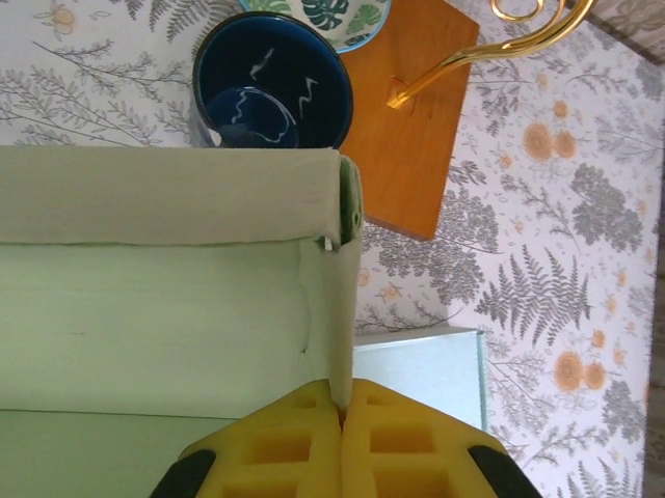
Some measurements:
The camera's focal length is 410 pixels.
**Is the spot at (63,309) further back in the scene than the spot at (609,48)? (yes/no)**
no

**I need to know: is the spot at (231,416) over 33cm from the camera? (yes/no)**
no

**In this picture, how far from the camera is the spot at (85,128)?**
25.6cm

